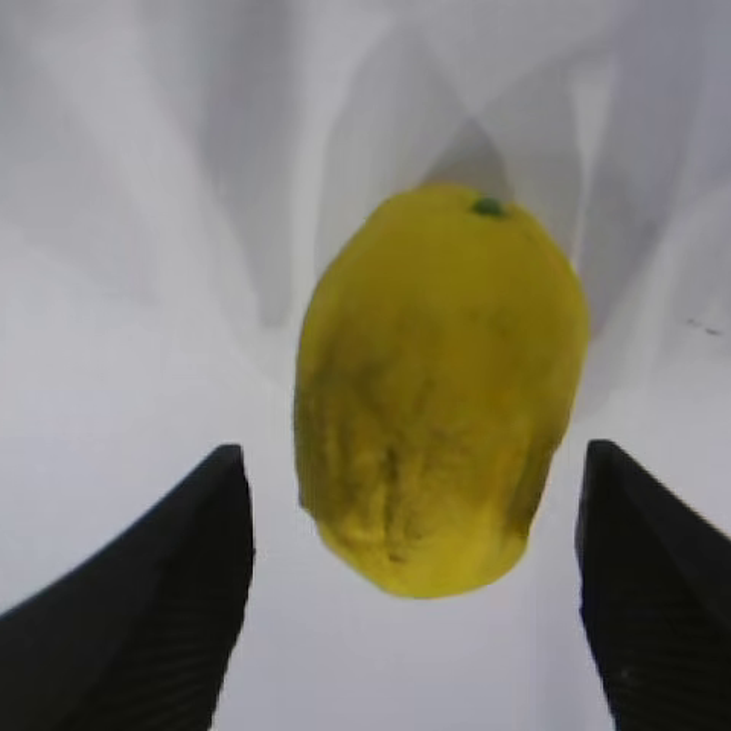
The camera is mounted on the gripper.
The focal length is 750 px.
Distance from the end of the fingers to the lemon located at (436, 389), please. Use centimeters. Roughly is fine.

3

